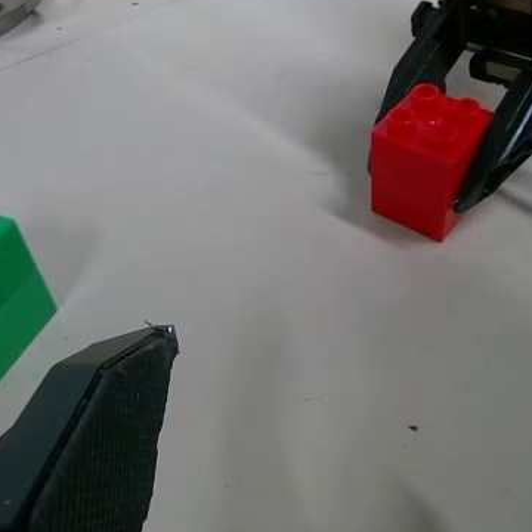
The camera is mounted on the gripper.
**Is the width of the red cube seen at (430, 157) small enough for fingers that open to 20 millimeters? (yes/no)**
No.

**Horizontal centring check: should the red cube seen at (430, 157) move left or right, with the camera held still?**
Left.

